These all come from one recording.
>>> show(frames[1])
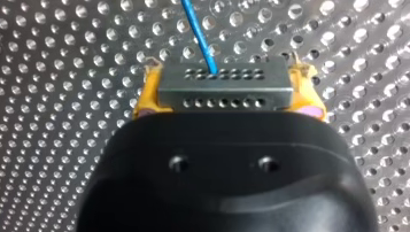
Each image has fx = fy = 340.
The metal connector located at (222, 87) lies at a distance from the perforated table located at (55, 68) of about 23.5 cm.
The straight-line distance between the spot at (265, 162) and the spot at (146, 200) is 2.8 cm.
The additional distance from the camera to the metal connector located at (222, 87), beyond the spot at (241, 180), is 4.5 cm.
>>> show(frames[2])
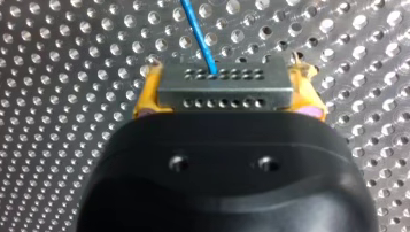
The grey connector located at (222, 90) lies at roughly 11.7 cm from the camera.
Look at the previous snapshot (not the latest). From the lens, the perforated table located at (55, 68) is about 30.6 cm away.
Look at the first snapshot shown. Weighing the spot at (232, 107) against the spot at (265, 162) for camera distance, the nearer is the spot at (265, 162).
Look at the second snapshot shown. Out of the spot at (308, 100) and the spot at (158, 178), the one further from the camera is the spot at (308, 100).
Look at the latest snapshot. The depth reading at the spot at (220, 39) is 25.1 cm.
